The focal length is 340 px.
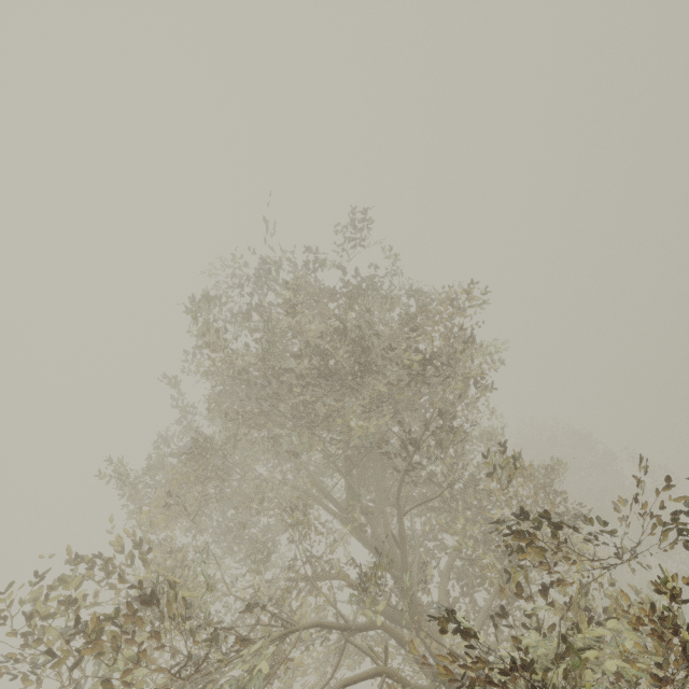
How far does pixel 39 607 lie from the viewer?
3775 millimetres

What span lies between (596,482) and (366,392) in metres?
29.7

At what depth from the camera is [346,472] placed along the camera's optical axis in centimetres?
815

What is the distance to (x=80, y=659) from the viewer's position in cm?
322

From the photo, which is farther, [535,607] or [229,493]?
[229,493]

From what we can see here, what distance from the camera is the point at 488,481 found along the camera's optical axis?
387 inches

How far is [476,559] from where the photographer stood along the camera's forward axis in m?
7.38

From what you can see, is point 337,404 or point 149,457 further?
point 149,457

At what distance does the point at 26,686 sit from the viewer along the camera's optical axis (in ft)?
11.5

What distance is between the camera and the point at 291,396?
318 inches

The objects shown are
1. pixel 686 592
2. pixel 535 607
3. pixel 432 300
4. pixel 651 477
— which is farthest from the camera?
pixel 651 477

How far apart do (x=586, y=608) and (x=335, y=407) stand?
469 cm

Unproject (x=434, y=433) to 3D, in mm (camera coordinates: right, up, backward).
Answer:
(1537, -1519, -5891)

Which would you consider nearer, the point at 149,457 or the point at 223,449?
the point at 223,449

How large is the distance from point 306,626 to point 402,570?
2.29 meters

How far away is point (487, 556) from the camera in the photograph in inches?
291

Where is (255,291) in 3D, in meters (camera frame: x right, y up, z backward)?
(-2.51, 1.50, -9.72)

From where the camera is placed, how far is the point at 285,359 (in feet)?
27.3

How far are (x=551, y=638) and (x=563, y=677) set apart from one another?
33.1 inches

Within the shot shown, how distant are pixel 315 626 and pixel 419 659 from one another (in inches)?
74.2

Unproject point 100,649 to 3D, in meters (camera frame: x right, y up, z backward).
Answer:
(-2.29, -2.86, -3.23)

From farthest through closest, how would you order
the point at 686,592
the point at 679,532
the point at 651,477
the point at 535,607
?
the point at 651,477 → the point at 686,592 → the point at 535,607 → the point at 679,532
